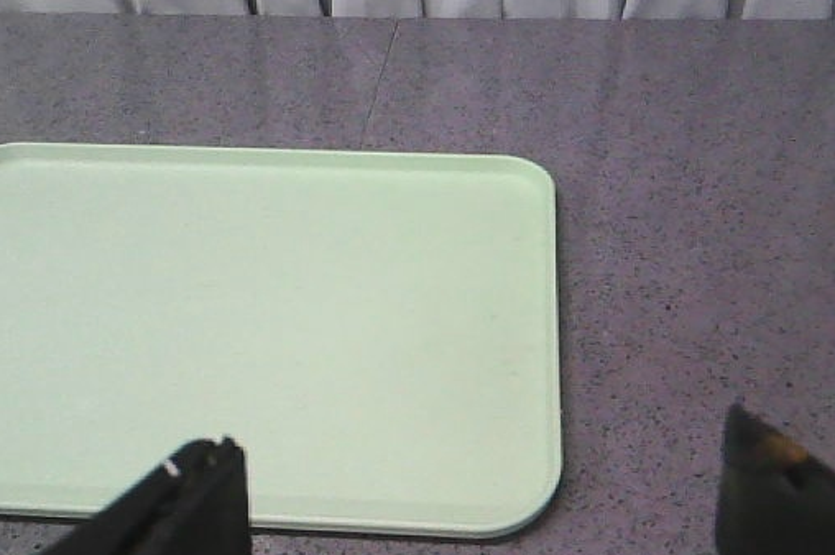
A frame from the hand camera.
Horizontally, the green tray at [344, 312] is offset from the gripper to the left.
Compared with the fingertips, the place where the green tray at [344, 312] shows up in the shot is higher.
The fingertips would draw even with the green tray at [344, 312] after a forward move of 0.29 m.
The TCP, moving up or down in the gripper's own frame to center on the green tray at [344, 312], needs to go 0.10 m down.
